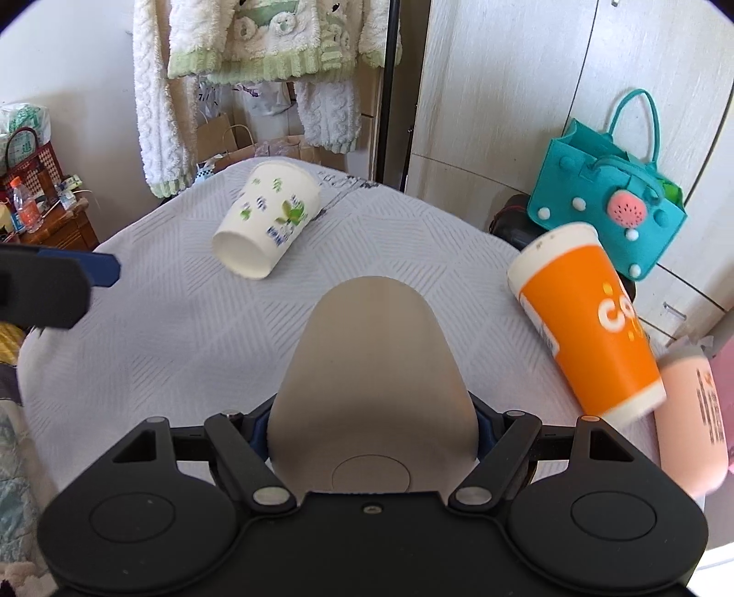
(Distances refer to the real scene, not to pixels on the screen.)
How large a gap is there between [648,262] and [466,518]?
699 millimetres

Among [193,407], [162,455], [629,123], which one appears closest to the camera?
[162,455]

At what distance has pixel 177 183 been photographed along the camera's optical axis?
0.732 metres

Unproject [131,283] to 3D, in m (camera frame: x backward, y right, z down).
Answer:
(-0.244, -0.207, -0.032)

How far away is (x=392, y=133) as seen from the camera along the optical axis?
3.283 feet

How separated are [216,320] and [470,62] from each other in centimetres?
73.2

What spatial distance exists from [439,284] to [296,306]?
11.2 centimetres

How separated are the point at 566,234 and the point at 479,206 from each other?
68.1 cm

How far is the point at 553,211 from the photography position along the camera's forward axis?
0.559 meters

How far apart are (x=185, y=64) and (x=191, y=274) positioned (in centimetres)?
41.1

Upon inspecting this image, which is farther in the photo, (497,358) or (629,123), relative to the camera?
(629,123)

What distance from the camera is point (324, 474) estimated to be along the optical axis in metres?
0.089

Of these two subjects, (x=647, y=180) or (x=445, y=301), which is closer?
(x=445, y=301)

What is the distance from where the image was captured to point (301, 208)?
0.817 feet

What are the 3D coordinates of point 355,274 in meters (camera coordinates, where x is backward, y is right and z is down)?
(-0.262, -0.011, -0.035)

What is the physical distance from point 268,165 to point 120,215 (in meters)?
1.279

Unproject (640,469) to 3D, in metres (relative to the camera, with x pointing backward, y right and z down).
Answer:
(-0.051, 0.059, 0.032)

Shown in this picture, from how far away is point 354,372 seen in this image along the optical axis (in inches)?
3.84

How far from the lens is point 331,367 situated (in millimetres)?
101

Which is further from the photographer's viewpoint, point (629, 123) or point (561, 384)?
point (629, 123)

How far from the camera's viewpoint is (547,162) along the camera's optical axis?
1.622ft

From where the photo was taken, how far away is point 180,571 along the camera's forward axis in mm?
34

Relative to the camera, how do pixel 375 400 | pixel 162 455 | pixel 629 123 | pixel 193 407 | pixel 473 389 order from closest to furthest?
pixel 162 455 < pixel 375 400 < pixel 193 407 < pixel 473 389 < pixel 629 123
